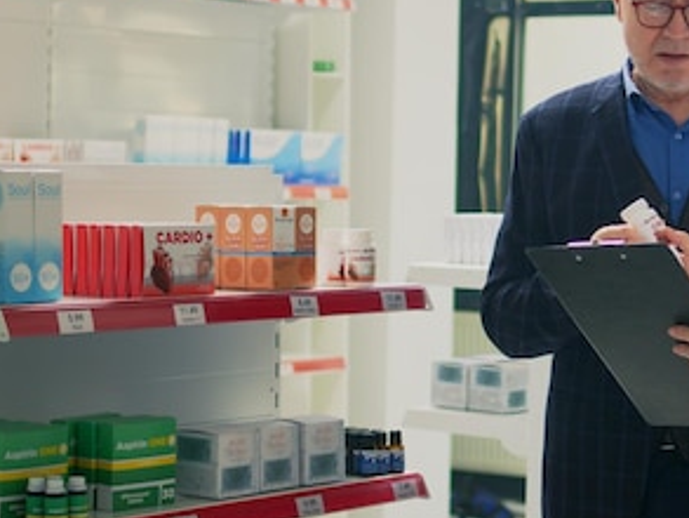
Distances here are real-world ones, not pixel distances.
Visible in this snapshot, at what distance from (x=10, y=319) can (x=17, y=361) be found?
745 mm

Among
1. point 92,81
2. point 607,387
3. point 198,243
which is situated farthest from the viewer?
point 92,81

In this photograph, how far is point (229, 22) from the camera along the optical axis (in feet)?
25.7

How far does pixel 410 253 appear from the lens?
8.21 metres

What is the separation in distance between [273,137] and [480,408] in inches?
65.7

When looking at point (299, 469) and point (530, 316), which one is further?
point (299, 469)

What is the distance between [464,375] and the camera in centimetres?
617

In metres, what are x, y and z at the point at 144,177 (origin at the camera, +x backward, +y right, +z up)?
(-4.44, -0.46, 0.19)

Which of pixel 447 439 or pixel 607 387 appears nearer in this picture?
pixel 607 387

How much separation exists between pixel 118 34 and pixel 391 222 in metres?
1.45

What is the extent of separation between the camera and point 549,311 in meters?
3.33

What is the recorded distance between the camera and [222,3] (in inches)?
306

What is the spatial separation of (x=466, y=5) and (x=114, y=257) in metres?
5.95

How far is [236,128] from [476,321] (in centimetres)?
237

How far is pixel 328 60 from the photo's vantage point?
7828 millimetres

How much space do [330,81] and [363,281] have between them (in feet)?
11.6

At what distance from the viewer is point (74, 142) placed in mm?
6758

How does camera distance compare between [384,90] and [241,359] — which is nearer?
[241,359]

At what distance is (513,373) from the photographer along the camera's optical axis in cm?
607

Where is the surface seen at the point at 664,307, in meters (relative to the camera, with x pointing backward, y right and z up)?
(-2.82, 0.48, -0.07)

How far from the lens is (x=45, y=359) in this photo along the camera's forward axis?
4263mm

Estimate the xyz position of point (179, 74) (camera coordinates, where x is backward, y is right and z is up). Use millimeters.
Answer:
(-7687, -663, 745)

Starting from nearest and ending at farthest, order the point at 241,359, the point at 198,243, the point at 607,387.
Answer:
the point at 607,387 < the point at 198,243 < the point at 241,359
